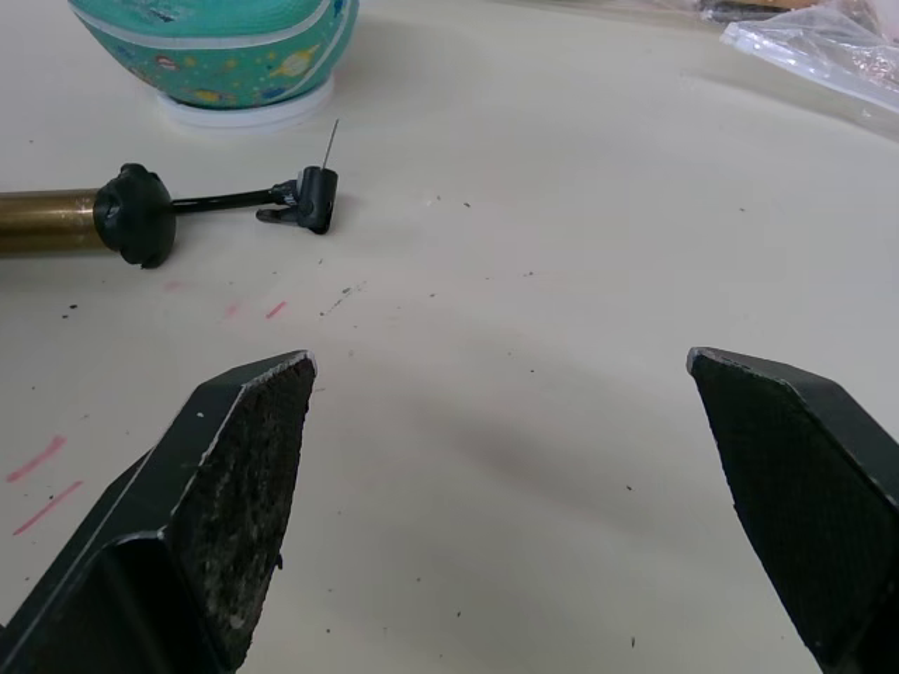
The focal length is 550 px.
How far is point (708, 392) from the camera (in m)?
0.094
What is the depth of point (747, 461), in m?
0.083
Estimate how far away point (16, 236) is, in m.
0.236
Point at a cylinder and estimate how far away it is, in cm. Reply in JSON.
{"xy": [38, 221], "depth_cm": 23.3}
